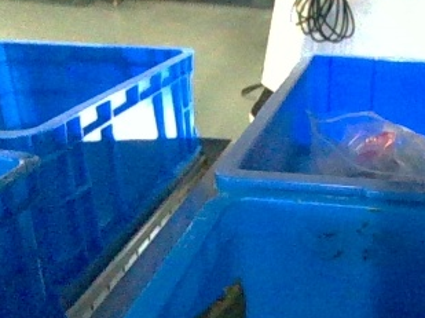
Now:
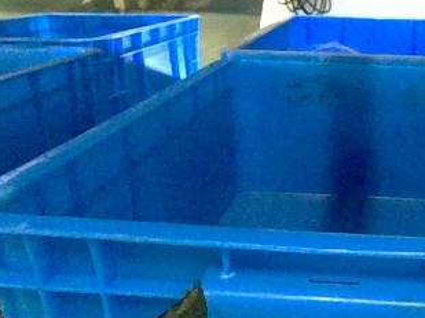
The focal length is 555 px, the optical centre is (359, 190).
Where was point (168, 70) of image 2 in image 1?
[151, 134]
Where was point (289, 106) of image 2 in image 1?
[317, 262]
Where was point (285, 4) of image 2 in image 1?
[299, 25]
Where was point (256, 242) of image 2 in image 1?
out of view
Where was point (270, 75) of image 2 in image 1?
[290, 218]
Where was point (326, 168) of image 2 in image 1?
out of view
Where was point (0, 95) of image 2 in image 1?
out of view
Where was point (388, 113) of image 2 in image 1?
out of view
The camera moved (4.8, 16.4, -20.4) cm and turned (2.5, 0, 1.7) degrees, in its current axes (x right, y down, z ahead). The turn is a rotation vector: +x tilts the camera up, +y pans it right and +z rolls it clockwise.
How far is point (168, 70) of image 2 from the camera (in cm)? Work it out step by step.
Match in image 1: (151, 134)
Lens distortion: small
Corrected for the turn = (151, 134) rotated by (-2.5, 0, -1.7) degrees = (150, 165)
Shift in y = 165 − 70 = 95 px
Pixels from centre = 165 − 190 = -25 px
Depth = (focal length × move down − pixels from centre × move ahead) ÷ shift = (555 × 16.4 − (-25) × (-20.4)) ÷ 95 = (9102 − 510) ÷ 95 = 8592 ÷ 95 = 90.4 cm
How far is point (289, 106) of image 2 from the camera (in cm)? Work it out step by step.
Match in image 1: (317, 262)
Lens distortion: small
Corrected for the turn = (317, 262) rotated by (-2.5, 0, -1.7) degrees = (319, 288)
Shift in y = 288 − 106 = 182 px
Pixels from centre = 288 − 190 = 98 px
Depth = (focal length × move down − pixels from centre × move ahead) ÷ shift = (555 × 16.4 − 98 × (-20.4)) ÷ 182 = (9102 − (-1999.2)) ÷ 182 = 11101.2 ÷ 182 = 61.0 cm
